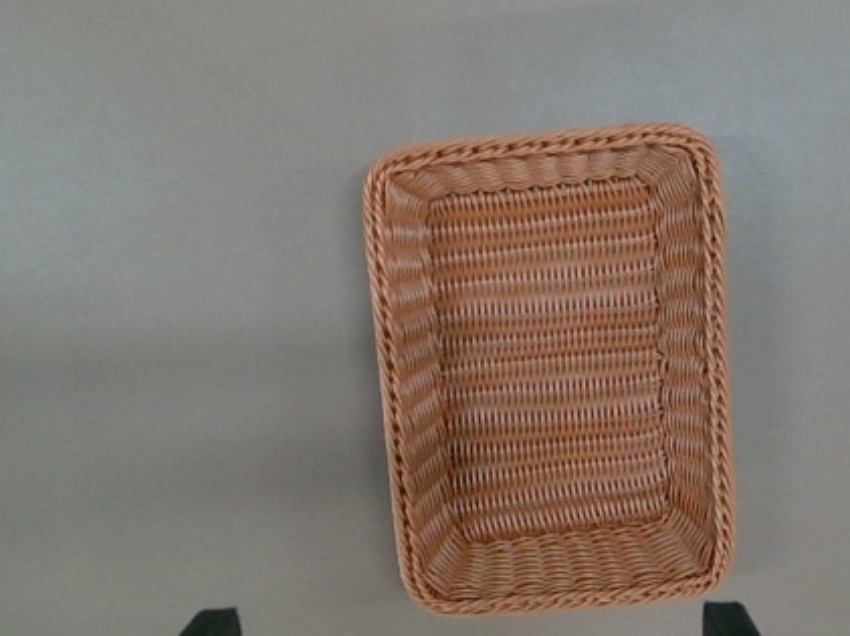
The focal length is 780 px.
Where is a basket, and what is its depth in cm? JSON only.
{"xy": [554, 394], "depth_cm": 60.6}
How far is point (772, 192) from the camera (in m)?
0.582
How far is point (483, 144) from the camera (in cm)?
53.7
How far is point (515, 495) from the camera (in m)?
0.620
